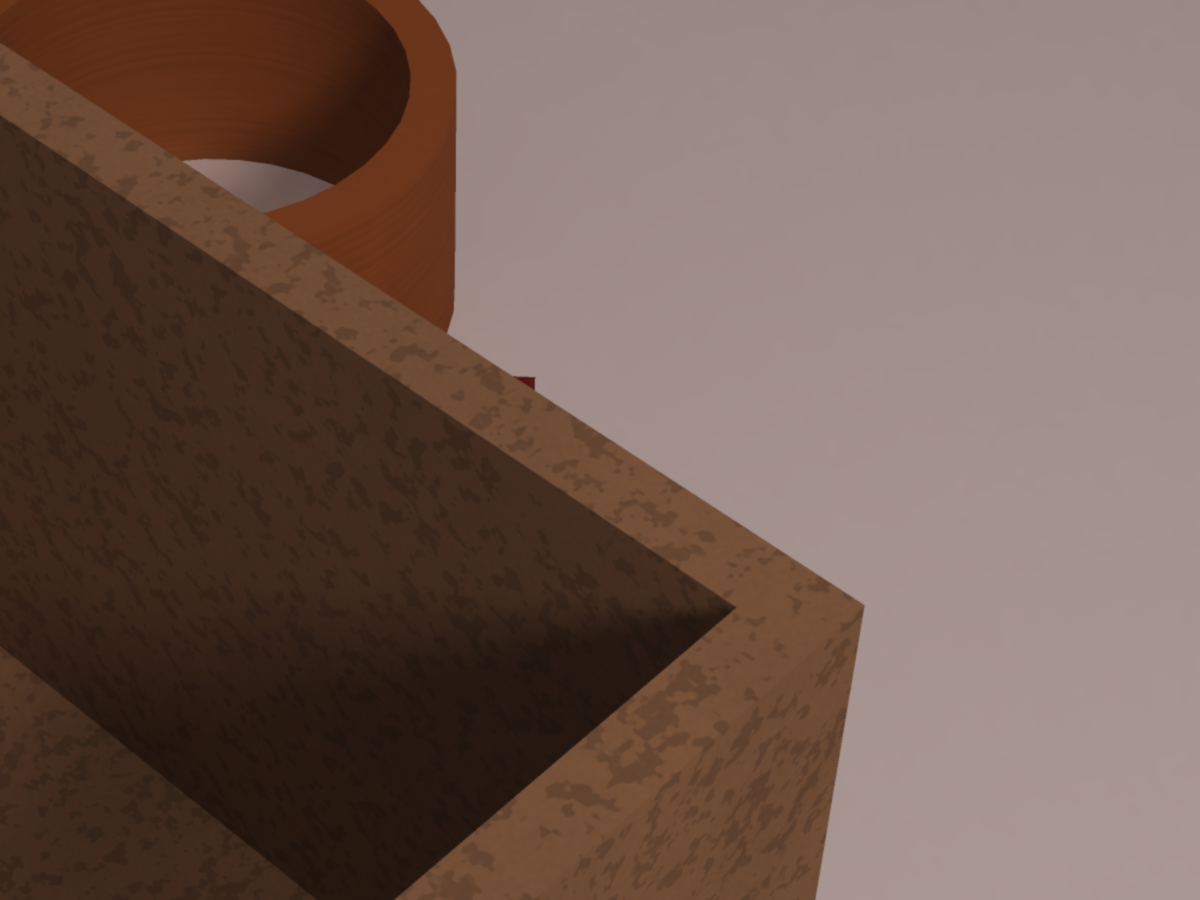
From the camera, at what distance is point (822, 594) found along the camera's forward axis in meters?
0.29

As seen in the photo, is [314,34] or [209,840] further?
[314,34]

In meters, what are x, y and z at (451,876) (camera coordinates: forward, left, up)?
(0.263, 0.014, -0.041)

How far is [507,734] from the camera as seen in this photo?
0.34 m

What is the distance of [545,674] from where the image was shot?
324 mm

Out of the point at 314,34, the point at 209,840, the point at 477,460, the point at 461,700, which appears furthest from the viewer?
the point at 314,34

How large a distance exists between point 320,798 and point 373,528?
6.5 cm

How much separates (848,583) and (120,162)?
0.544ft

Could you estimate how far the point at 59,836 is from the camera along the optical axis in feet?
1.34

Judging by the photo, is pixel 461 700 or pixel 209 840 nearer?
pixel 461 700

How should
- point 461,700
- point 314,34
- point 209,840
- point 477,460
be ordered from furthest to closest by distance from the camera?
point 314,34, point 209,840, point 461,700, point 477,460

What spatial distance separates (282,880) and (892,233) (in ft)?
0.61

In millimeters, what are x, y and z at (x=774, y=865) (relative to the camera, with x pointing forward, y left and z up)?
(310, -20, -47)

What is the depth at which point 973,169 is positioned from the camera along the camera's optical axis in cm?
53.5

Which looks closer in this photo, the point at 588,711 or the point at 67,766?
the point at 588,711

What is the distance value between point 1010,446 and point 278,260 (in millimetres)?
191

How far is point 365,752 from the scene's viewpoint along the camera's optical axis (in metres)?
0.37

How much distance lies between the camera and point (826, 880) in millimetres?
412

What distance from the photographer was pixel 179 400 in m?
0.35

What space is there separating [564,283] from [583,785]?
0.24 metres

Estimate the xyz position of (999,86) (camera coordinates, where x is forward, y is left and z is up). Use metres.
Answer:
(0.554, -0.081, 0.074)

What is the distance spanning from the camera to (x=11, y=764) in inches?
16.44

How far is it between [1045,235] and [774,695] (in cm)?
25.6
